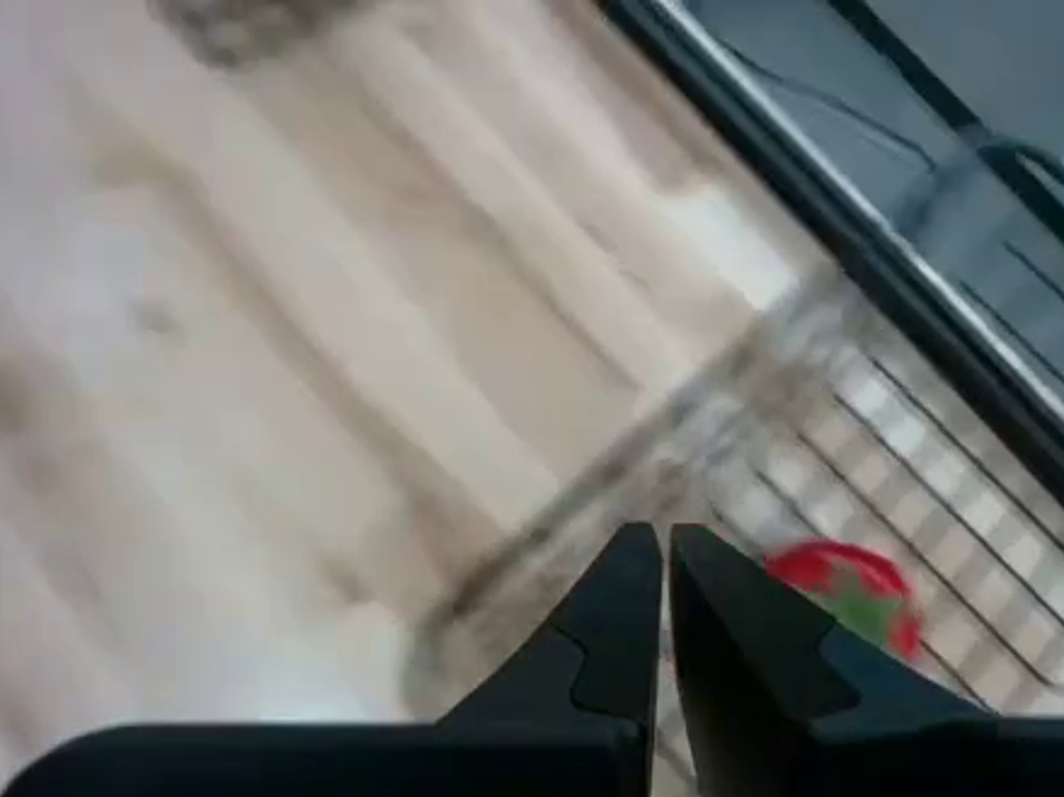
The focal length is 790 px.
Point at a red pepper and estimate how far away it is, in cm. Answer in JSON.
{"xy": [849, 589], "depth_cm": 28.0}
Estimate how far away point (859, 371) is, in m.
0.382
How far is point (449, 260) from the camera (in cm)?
36.9
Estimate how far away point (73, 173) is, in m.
0.355
